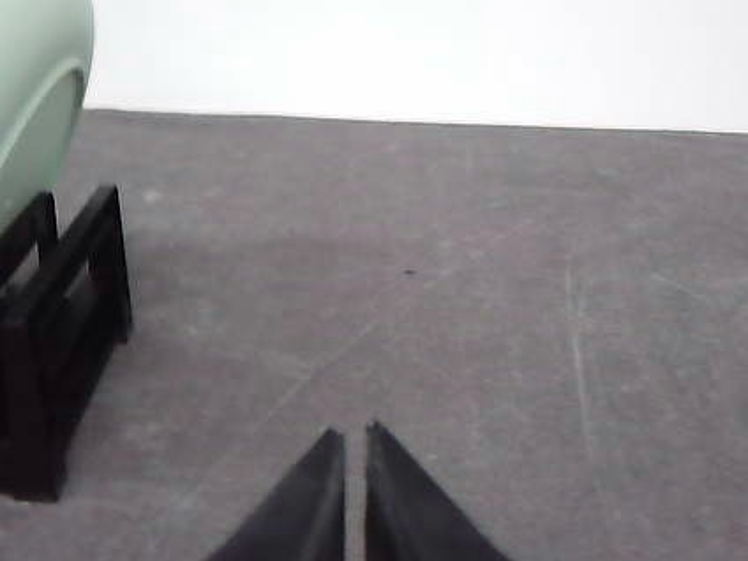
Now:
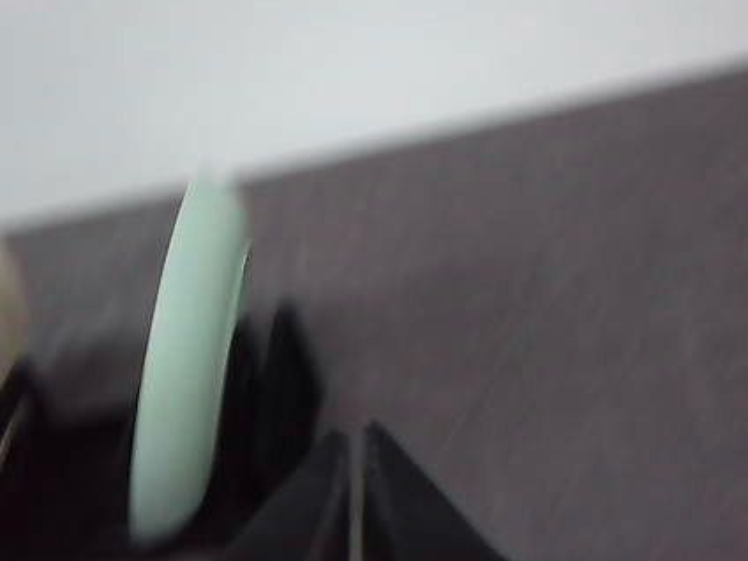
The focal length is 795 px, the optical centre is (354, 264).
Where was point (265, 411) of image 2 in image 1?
[43, 284]
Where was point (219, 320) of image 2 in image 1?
[6, 100]
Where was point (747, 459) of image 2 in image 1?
[634, 482]
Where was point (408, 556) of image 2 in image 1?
on the gripper
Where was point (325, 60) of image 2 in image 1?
[232, 10]
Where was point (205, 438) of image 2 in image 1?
out of view
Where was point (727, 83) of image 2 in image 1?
[635, 150]
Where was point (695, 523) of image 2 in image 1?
[568, 541]
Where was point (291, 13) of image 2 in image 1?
out of view
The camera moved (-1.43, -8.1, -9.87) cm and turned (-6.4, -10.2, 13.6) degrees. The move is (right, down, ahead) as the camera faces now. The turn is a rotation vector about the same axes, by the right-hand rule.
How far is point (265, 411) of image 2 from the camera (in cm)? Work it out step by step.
Same point in image 1: (43, 284)
Lens distortion: small
With the camera's turn undone = (43, 284) rotated by (6.4, 10.2, -13.6) degrees = (199, 250)
Disparity in y = 250 - 411 = -161 px
Pixels from centre = 250 - 264 = -14 px
Depth = (focal length · move down - pixels from centre · move ahead) / disparity = (795 · (-8.1) - (-14) · (-9.87)) / (-161) = (-6439.5 - 138.18) / (-161) = -6577.68 / (-161) = 40.9 cm
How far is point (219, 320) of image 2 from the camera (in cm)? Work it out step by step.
Same point in image 1: (6, 100)
Lens distortion: small
With the camera's turn undone = (6, 100) rotated by (6.4, 10.2, -13.6) degrees = (120, 87)
Disparity in y = 87 - 320 = -233 px
Pixels from centre = 87 - 264 = -177 px
Depth = (focal length · move down - pixels from centre · move ahead) / disparity = (795 · (-8.1) - (-177) · (-9.87)) / (-233) = (-6439.5 - 1746.99) / (-233) = -8186.49 / (-233) = 35.1 cm
